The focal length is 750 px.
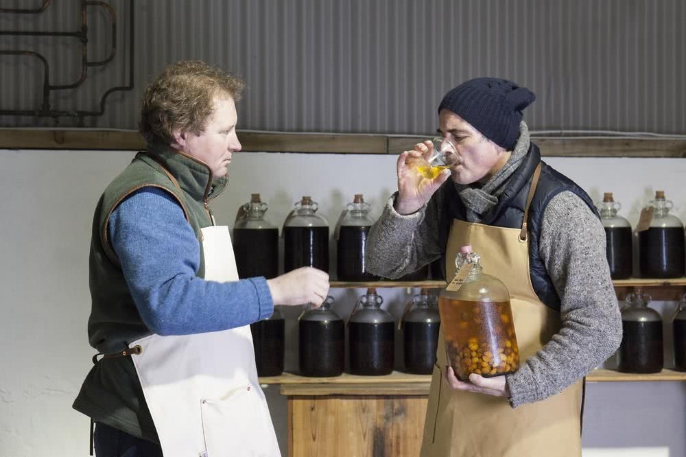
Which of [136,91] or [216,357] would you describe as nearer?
[216,357]

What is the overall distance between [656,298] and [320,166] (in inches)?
59.3

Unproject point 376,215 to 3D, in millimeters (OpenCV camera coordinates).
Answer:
(136, -55, 3062)

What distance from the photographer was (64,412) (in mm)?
2965

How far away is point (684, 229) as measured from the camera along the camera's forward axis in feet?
9.95

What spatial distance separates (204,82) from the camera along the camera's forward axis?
4.66ft

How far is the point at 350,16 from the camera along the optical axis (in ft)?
10.3

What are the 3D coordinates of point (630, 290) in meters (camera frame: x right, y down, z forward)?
(1.19, 0.26, 3.09)

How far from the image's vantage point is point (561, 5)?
3211mm

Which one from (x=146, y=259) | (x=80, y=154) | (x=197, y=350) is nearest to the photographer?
(x=146, y=259)

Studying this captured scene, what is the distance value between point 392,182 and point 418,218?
1.37 m

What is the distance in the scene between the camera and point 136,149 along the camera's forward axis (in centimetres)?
300

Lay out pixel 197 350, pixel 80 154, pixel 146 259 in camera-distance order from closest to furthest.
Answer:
1. pixel 146 259
2. pixel 197 350
3. pixel 80 154

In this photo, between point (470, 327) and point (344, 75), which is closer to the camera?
point (470, 327)

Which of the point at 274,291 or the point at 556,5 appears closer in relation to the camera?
the point at 274,291

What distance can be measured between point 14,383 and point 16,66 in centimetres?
127

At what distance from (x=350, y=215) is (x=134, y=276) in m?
1.78

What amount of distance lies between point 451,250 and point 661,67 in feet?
6.65

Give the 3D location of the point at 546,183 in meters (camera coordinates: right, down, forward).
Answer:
(0.43, -0.10, 1.58)

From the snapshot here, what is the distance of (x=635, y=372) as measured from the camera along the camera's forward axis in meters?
2.92

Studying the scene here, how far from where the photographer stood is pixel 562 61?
321cm

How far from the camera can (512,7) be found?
10.5ft

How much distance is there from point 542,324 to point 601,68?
1991mm
